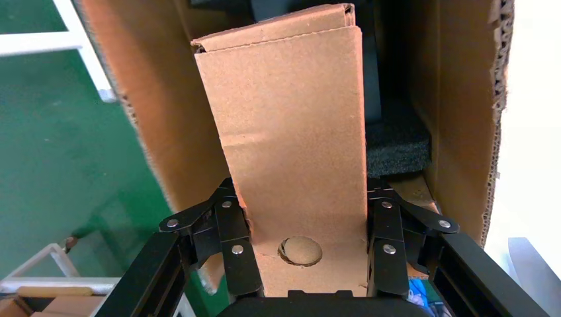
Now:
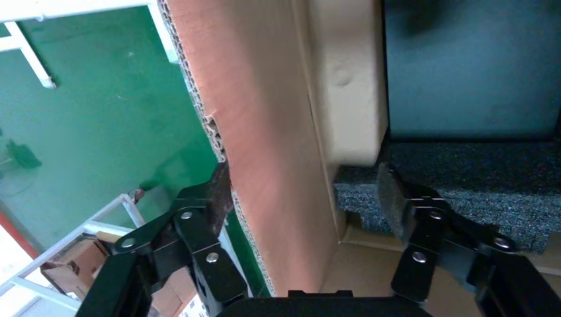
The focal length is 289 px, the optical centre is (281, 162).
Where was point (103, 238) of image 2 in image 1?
[26, 294]
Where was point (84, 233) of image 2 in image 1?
[1, 293]
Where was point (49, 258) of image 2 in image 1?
out of view
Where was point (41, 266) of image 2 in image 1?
out of view
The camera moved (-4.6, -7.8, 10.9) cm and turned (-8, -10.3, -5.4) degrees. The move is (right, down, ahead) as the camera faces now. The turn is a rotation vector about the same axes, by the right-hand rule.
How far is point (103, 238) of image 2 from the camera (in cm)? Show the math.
Match in image 1: (26, 294)
Lens distortion: small
Corrected for the turn = (26, 294) rotated by (8, 10.3, 5.4) degrees = (107, 217)
Parallax in y = 217 − 238 = -21 px
Pixels from centre = 217 − 162 = 55 px
Depth = (focal length × move down − pixels from centre × move ahead) / parallax = (289 × (-7.8) − 55 × 10.9) / (-21) = (-2254.2 − 599.5) / (-21) = -2853.7 / (-21) = 135.9 cm
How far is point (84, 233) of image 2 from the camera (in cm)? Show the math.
Match in image 1: (1, 293)
Lens distortion: small
Corrected for the turn = (1, 293) rotated by (8, 10.3, 5.4) degrees = (89, 213)
Parallax in y = 213 − 233 = -20 px
Pixels from centre = 213 − 162 = 51 px
Depth = (focal length × move down − pixels from centre × move ahead) / parallax = (289 × (-7.8) − 51 × 10.9) / (-20) = (-2254.2 − 555.9) / (-20) = -2810.1 / (-20) = 140.5 cm
